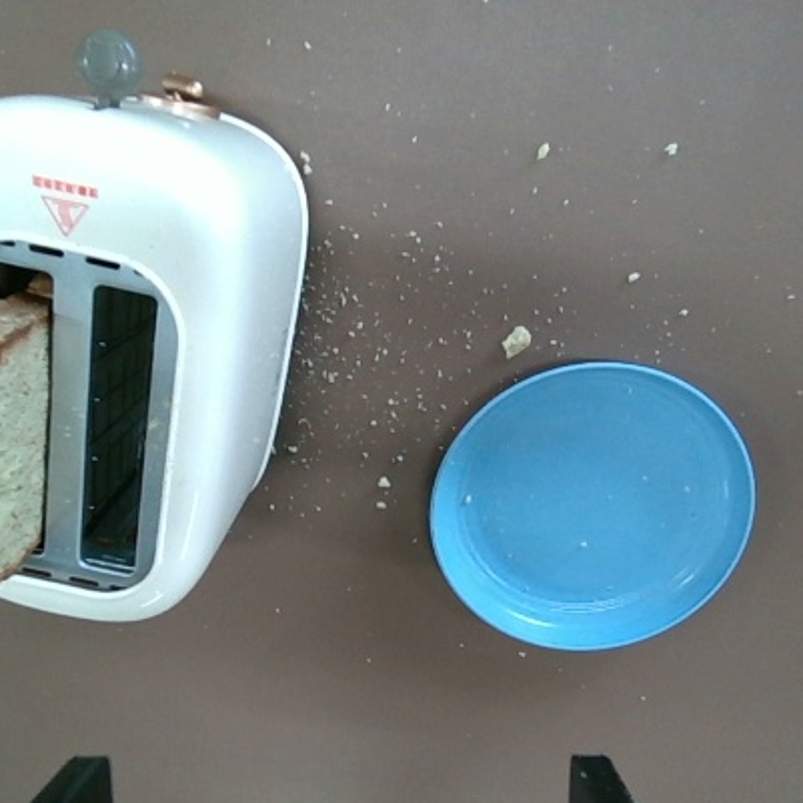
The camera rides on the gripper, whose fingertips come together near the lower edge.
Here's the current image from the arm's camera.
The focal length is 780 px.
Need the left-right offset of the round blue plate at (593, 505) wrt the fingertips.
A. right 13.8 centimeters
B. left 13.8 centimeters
A
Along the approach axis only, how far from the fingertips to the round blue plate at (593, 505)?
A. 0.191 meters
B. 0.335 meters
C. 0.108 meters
B
